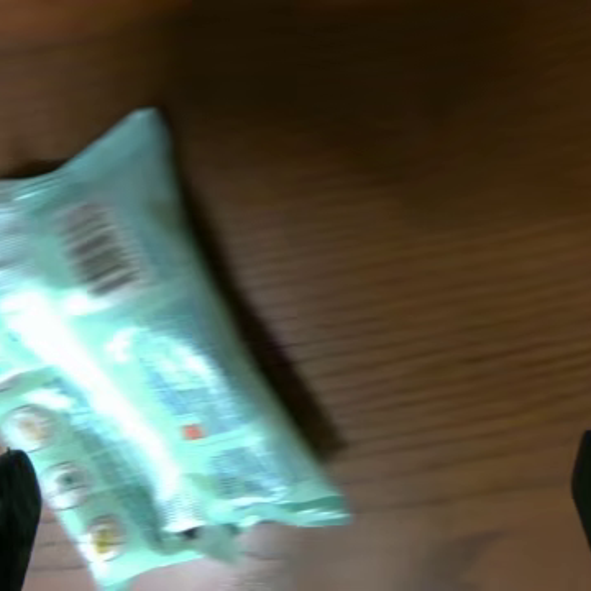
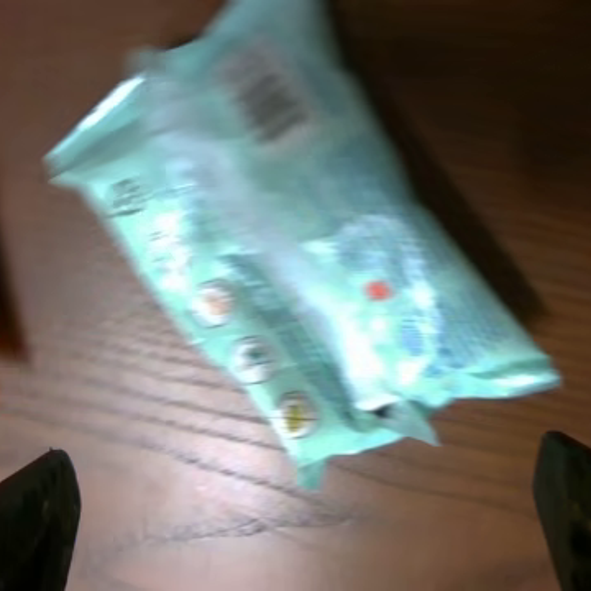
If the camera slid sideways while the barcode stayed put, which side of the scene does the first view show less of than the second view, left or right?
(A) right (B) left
(B) left
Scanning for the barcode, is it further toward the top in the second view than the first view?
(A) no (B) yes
(B) yes
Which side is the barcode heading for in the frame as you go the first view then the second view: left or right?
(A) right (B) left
(A) right
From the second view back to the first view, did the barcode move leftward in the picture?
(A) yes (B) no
(A) yes
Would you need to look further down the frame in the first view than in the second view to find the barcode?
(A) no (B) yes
(B) yes
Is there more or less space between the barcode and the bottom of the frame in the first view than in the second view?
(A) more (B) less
(B) less
